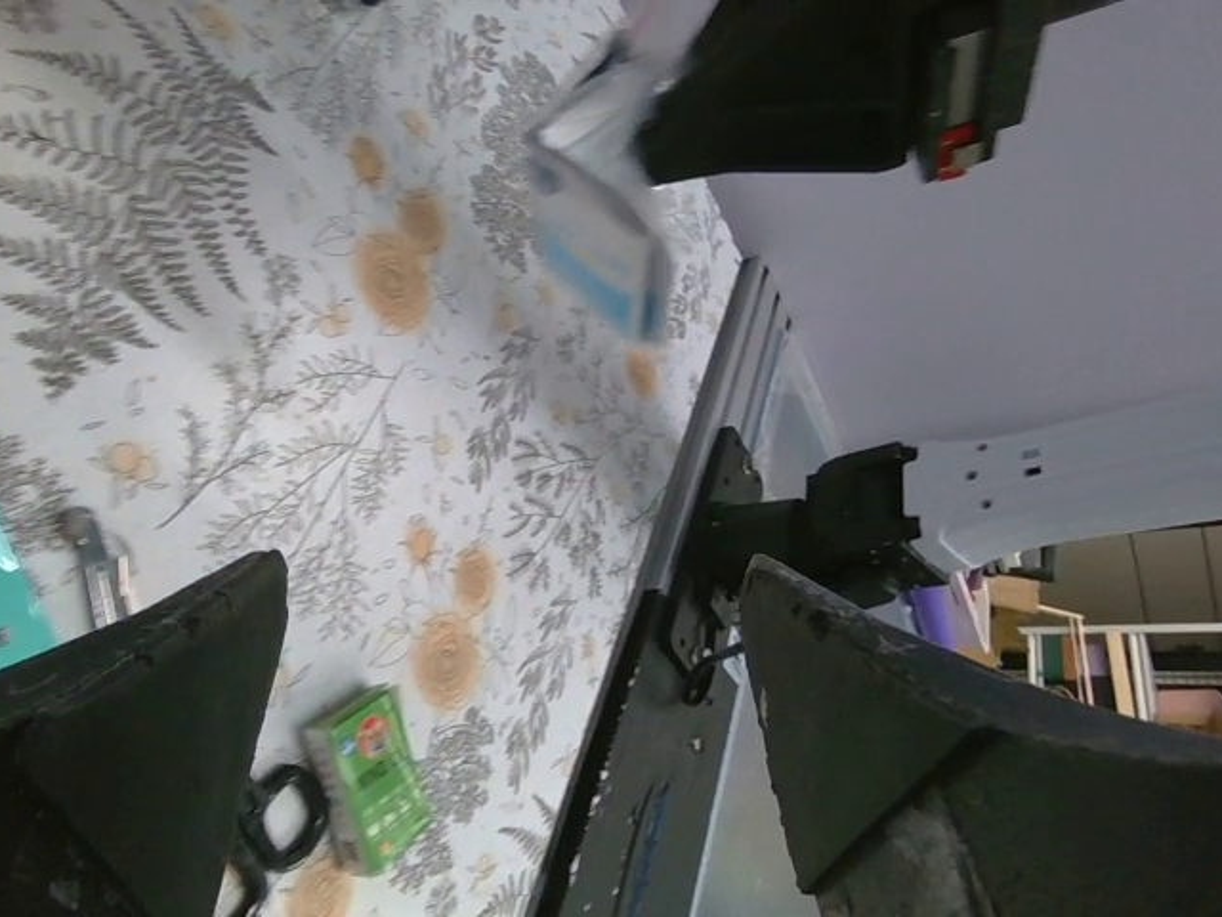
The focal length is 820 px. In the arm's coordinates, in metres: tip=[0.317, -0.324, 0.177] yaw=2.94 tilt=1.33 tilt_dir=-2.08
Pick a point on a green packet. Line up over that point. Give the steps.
Green packet: at (359, 746)
Spot straight below the gripper: (96, 630)
Offset right in the image ≈ 0.095 m
Offset up in the image ≈ -0.034 m
Image right, in the arm's axes = (cos(yaw), sin(yaw)) = (cos(2.94), sin(2.94)) = (-0.980, 0.200)
Image up, in the arm's axes = (-sin(yaw), cos(yaw)) = (-0.200, -0.980)
Move = offset right · image right + offset up · image up = 0.095 · (-0.980, 0.200) + (-0.034) · (-0.200, -0.980) = (-0.086, 0.052) m
Target = tip + move = (0.317, -0.324) + (-0.086, 0.052) = (0.231, -0.272) m
Length of the move = √((-0.086)² + 0.052²) = 0.100 m
Lined up already (within 0.02 m)? 0.100 ≥ 0.02, so no
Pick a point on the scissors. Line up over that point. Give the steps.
Scissors: at (258, 858)
Spot straight below the gripper: (96, 630)
Offset right in the image ≈ 0.065 m
Offset up in the image ≈ -0.070 m
Image right, in the arm's axes = (cos(yaw), sin(yaw)) = (cos(2.94), sin(2.94)) = (-0.980, 0.200)
Image up, in the arm's axes = (-sin(yaw), cos(yaw)) = (-0.200, -0.980)
Move = offset right · image right + offset up · image up = 0.065 · (-0.980, 0.200) + (-0.070) · (-0.200, -0.980) = (-0.050, 0.082) m
Target = tip + move = (0.317, -0.324) + (-0.050, 0.082) = (0.267, -0.242) m
Length of the move = √((-0.050)² + 0.082²) = 0.096 m
Lined up already (within 0.02 m)? 0.096 ≥ 0.02, so no
